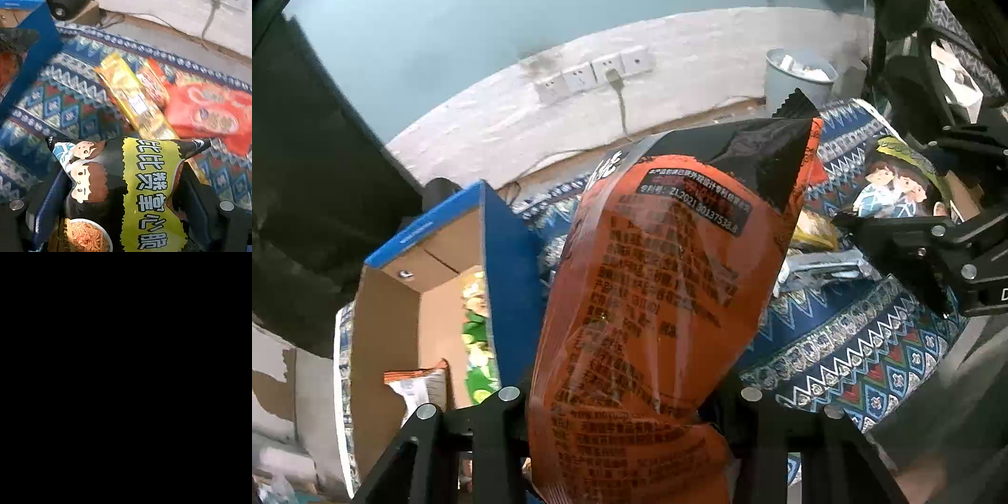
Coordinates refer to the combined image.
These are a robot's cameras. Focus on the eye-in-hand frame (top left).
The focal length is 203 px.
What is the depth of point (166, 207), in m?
0.082
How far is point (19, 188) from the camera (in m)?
0.254
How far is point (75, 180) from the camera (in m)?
0.085
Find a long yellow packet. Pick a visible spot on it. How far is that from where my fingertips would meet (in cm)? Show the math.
Where the fingertips would meet: at (123, 170), depth ~ 12.9 cm
Long yellow packet: at (133, 96), depth ~ 25.7 cm
Forward = object depth - fingertip depth = 25.7 - 12.9 = 12.8 cm
Right of the fingertips ~ 1.4 cm
Down from the fingertips ~ -6.0 cm
Total distance = sqrt(forward**2 + right**2 + down**2) = sqrt(12.8**2 + 1.4**2 + (-6.0)**2) = 14.2 cm
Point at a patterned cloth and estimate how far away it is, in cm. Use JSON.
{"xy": [70, 107], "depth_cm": 31.5}
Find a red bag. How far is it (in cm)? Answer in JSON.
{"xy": [215, 112], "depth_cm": 26.2}
